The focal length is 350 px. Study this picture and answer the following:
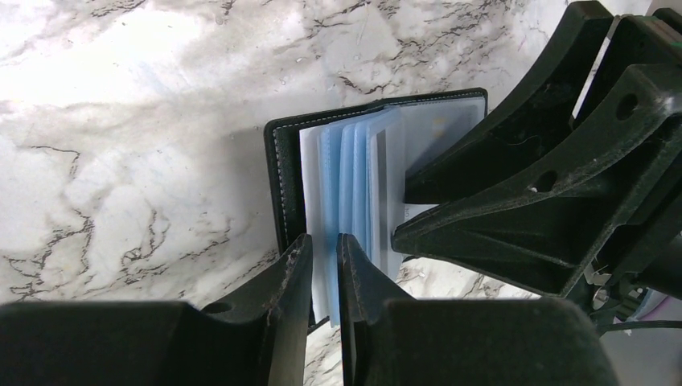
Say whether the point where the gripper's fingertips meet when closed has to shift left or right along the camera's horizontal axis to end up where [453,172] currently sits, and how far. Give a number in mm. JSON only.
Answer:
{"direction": "right", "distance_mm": 65}

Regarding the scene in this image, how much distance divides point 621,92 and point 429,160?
4.22 inches

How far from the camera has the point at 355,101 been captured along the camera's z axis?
182 millimetres

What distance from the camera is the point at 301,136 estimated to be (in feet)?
0.43

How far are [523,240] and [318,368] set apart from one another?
147 mm

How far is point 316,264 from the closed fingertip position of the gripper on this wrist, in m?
0.01

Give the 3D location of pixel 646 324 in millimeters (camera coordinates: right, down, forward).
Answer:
(363, 153, 414)

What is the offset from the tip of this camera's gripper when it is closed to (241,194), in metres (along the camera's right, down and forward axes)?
(-0.042, -0.020, 0.017)

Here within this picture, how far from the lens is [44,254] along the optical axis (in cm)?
13.6

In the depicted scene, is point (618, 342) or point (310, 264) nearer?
point (310, 264)

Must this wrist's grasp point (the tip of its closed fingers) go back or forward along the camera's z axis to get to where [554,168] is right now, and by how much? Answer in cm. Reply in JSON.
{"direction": "back", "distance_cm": 2.6}

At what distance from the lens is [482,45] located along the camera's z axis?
213 mm

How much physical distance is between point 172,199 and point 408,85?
0.14 m

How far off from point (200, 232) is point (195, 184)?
0.075ft

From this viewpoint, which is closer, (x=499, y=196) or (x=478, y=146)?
(x=499, y=196)

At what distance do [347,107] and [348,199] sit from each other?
6.1 centimetres

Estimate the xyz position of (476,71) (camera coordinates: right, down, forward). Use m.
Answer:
(0.082, -0.078, 0.216)

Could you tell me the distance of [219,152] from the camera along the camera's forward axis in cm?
15.7

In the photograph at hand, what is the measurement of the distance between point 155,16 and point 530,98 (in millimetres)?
158

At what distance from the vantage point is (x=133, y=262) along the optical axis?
151 mm

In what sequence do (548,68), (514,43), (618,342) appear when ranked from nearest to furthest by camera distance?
(548,68), (514,43), (618,342)

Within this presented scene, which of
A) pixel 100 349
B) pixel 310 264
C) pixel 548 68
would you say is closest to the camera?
pixel 100 349

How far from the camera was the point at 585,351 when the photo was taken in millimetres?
32

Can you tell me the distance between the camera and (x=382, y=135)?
0.495 ft

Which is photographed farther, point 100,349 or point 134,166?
point 134,166

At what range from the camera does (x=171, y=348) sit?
0.03 metres

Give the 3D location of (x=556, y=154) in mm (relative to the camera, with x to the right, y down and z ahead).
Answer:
(76, -15, 124)
